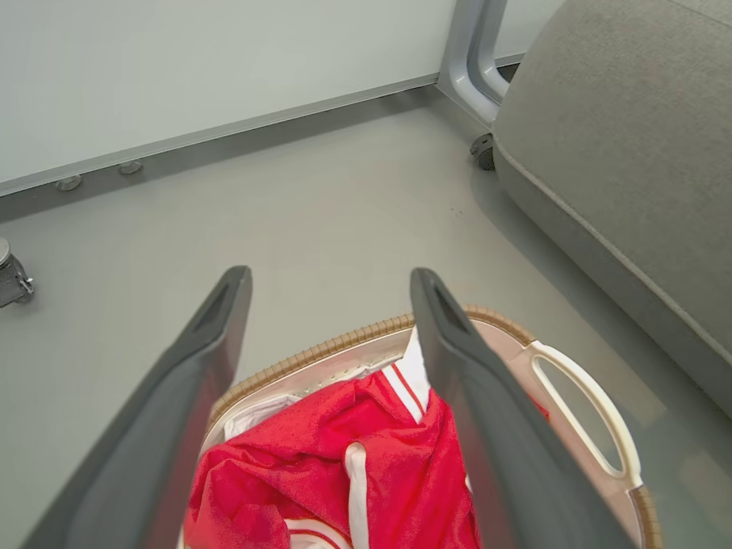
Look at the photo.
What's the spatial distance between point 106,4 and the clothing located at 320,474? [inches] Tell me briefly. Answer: From point 106,4 to the clothing located at 320,474 it is 20 in.
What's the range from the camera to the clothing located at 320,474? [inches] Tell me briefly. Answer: The estimated depth of the clothing located at 320,474 from the camera is 11 in.
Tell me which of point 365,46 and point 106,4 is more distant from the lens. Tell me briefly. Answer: Of the pair point 365,46 and point 106,4, the one farther out is point 365,46.
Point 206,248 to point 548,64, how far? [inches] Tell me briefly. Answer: Between point 206,248 and point 548,64, the distance is 19 in.
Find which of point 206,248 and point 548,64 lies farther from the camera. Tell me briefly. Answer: Ranking point 206,248 and point 548,64 by depth, the farther comes out as point 206,248.
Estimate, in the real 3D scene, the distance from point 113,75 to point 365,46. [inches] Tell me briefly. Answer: Going straight from point 113,75 to point 365,46 covers 14 in.
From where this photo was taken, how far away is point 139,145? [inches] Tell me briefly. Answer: The camera is separated from point 139,145 by 20 in.
